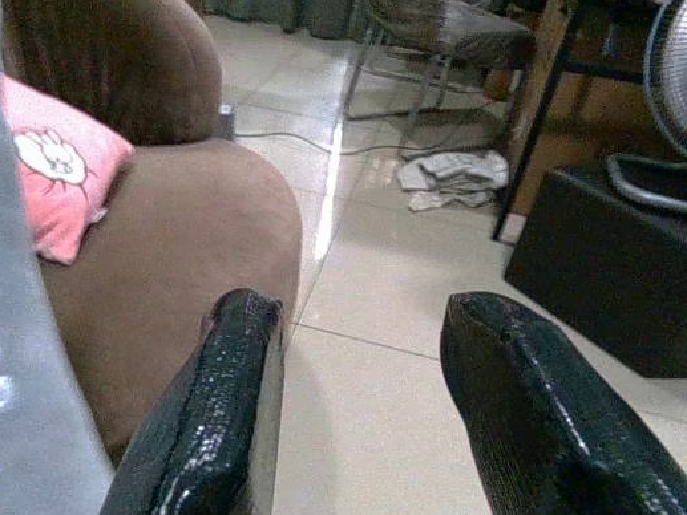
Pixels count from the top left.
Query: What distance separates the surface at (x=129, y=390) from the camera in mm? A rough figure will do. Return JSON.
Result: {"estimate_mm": 512}
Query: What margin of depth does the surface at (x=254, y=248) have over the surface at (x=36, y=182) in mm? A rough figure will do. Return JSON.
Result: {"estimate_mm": 133}
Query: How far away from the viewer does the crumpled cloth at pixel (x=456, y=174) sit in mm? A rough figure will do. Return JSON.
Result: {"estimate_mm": 1579}
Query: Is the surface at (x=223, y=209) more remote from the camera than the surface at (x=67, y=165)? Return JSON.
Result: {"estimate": true}
